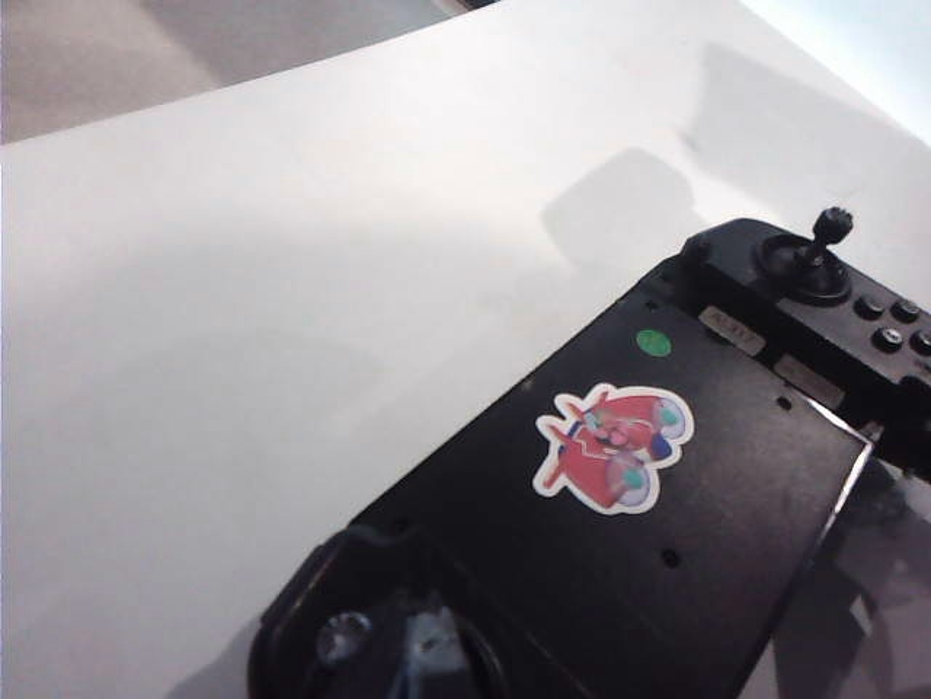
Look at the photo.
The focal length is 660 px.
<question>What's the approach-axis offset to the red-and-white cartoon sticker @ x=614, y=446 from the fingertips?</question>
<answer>It's 6.9 cm.</answer>
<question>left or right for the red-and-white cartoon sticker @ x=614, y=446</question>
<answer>Right for the red-and-white cartoon sticker @ x=614, y=446.</answer>
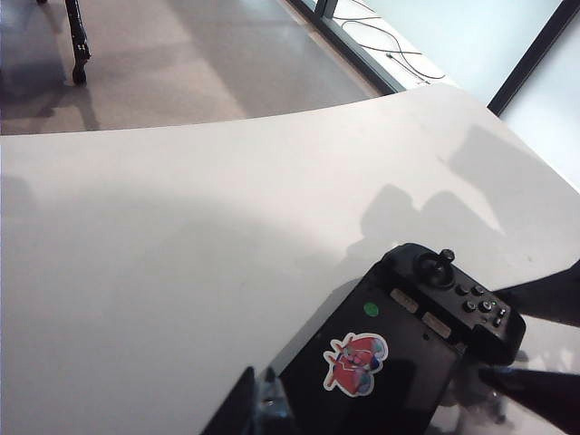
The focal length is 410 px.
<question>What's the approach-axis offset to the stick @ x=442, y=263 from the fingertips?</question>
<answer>It's 18.9 cm.</answer>
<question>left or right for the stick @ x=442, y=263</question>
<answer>Right for the stick @ x=442, y=263.</answer>
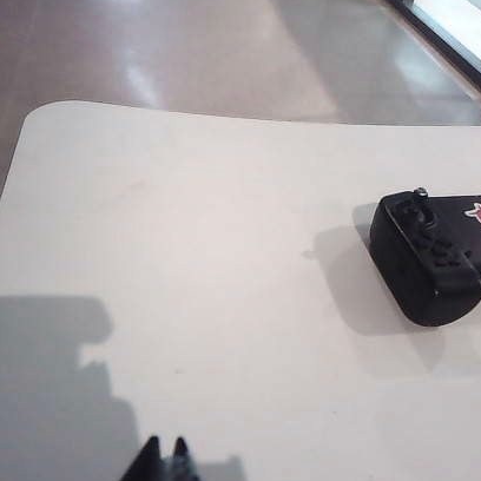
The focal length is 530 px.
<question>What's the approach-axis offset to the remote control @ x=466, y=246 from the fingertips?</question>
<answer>It's 27.6 cm.</answer>
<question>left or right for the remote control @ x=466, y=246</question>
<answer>Right for the remote control @ x=466, y=246.</answer>
